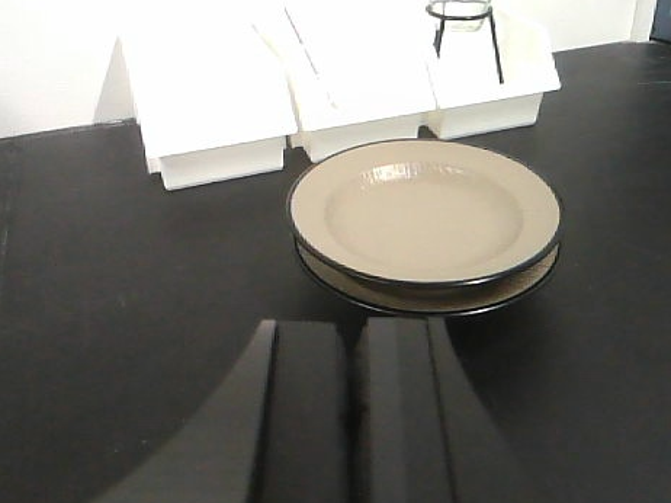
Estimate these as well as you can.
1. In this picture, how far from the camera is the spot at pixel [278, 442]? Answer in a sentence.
The spot at pixel [278, 442] appears at a camera distance of 9.4 centimeters.
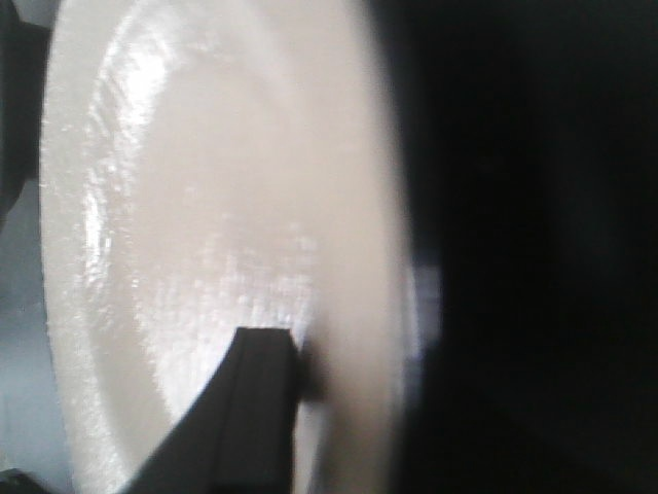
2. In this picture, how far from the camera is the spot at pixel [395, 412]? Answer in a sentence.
The spot at pixel [395, 412] appears at a camera distance of 8.7 centimeters.
